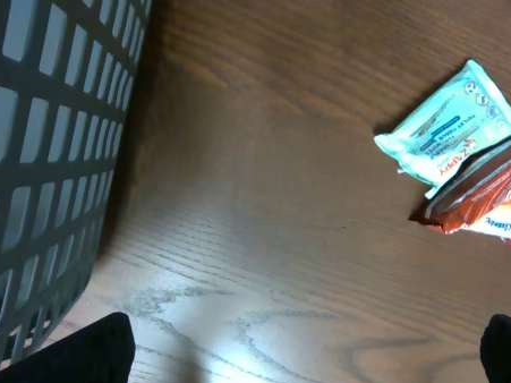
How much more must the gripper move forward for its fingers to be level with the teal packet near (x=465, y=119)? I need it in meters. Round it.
0.27
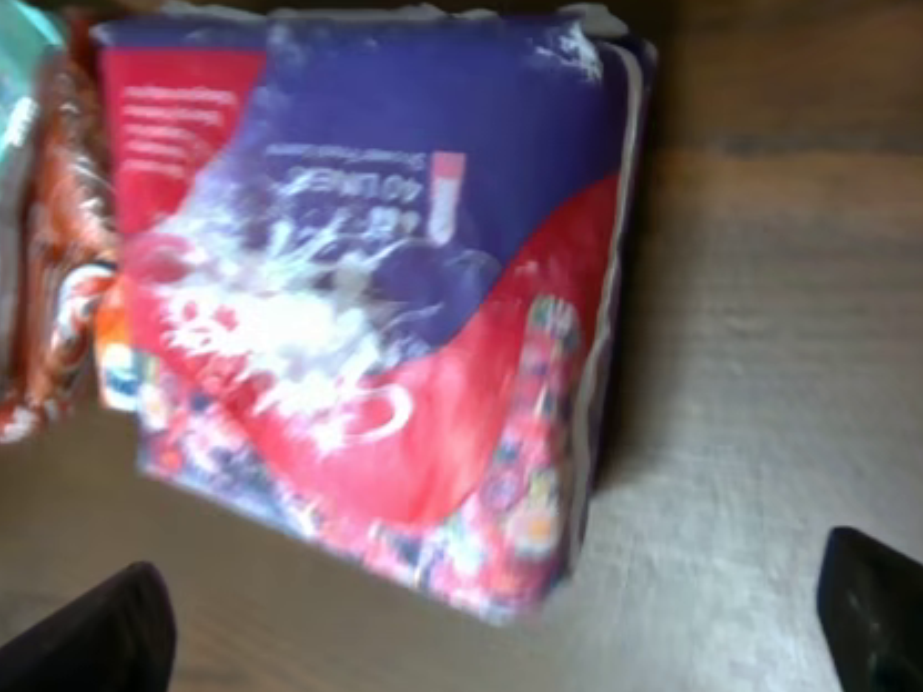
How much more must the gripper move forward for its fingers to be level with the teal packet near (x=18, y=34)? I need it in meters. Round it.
0.19
